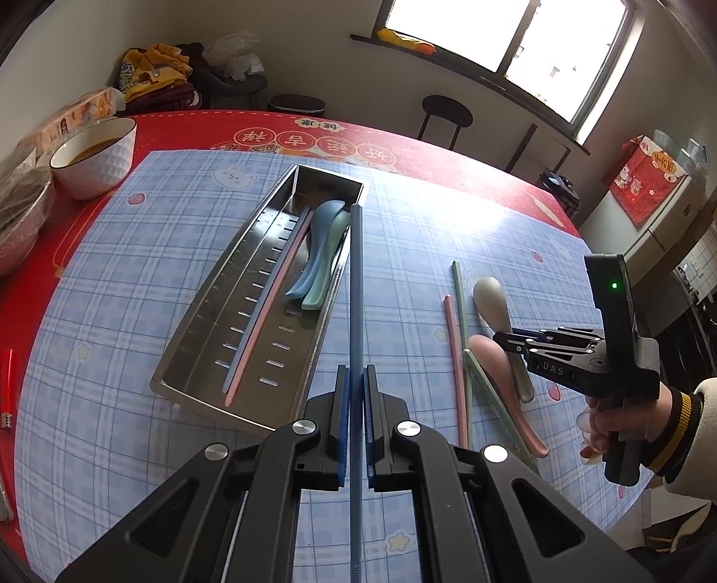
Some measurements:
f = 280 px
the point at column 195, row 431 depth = 16 centimetres
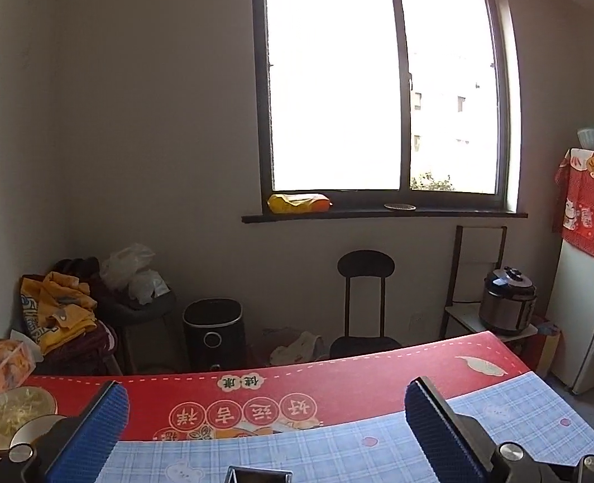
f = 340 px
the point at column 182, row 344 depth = 137 centimetres
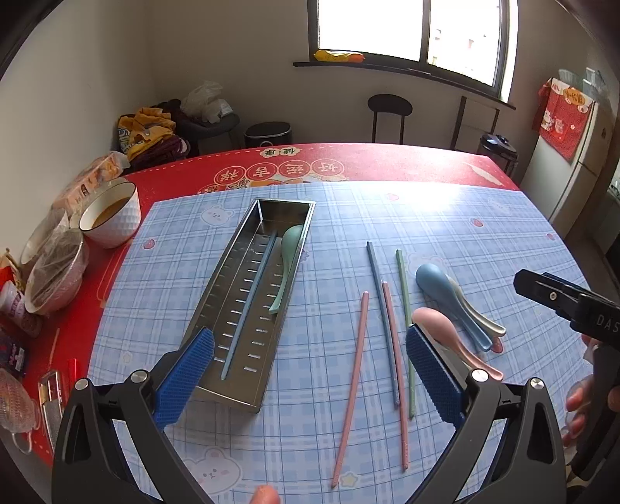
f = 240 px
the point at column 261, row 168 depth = 50 centimetres
